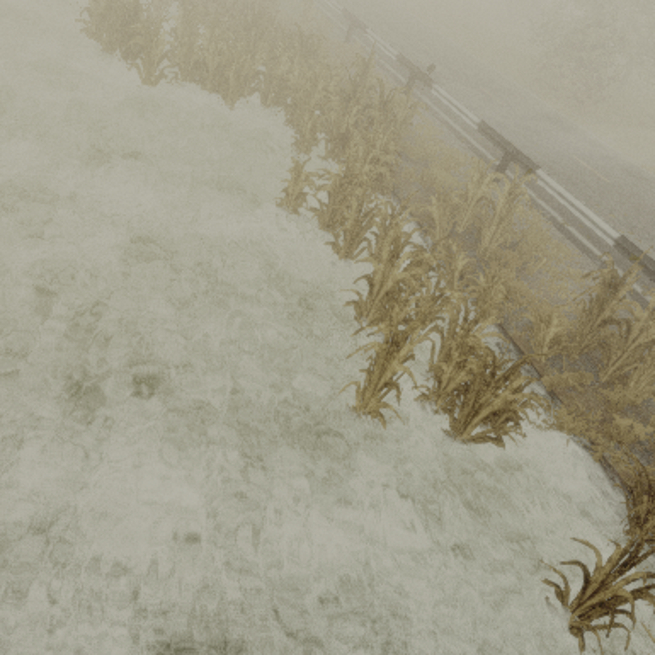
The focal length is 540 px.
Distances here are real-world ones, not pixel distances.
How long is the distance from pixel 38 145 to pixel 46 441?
19.9ft

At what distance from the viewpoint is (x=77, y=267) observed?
24.4 ft

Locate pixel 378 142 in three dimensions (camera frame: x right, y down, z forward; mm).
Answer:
(978, -3577, 9993)

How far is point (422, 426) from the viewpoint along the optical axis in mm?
7353

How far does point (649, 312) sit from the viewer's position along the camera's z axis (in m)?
7.44

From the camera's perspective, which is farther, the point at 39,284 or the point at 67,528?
the point at 39,284

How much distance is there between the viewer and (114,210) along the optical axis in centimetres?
860

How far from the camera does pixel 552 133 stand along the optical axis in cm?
1696

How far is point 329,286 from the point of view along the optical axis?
8.89m

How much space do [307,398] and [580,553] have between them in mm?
3572

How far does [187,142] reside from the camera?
10.9 metres

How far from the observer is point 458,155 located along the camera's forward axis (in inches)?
528

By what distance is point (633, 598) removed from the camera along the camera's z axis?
5.20 metres

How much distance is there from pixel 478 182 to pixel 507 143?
382 centimetres

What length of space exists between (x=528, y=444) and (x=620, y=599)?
2.48 metres

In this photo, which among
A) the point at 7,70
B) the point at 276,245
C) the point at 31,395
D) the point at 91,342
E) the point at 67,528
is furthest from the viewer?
the point at 7,70

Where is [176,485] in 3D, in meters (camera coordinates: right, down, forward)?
(-1.52, 1.53, 5.75)

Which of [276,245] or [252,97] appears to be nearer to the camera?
[276,245]

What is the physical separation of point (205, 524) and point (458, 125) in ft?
43.2

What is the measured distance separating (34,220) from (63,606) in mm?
5376

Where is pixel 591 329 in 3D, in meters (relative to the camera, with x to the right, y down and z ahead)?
(3.81, -0.03, 7.99)

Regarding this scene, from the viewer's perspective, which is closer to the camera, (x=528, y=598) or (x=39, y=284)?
(x=528, y=598)

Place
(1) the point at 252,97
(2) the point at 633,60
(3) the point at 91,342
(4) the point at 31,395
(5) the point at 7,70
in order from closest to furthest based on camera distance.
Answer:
(4) the point at 31,395 → (3) the point at 91,342 → (5) the point at 7,70 → (1) the point at 252,97 → (2) the point at 633,60
